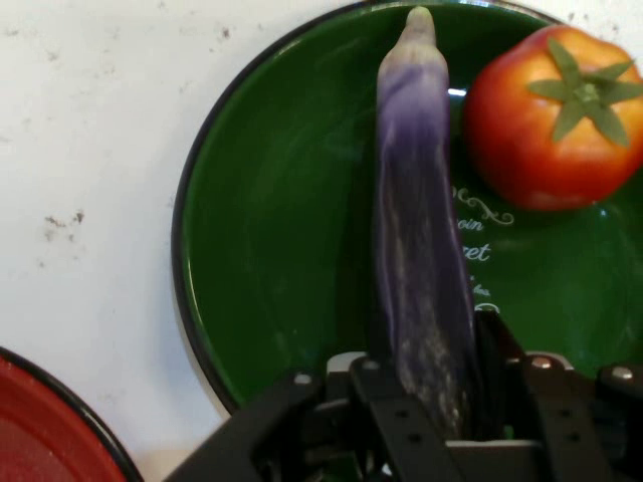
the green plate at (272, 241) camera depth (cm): 27
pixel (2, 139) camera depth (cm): 29
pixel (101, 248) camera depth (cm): 27
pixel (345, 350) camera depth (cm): 26
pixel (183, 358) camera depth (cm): 26
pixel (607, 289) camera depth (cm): 27
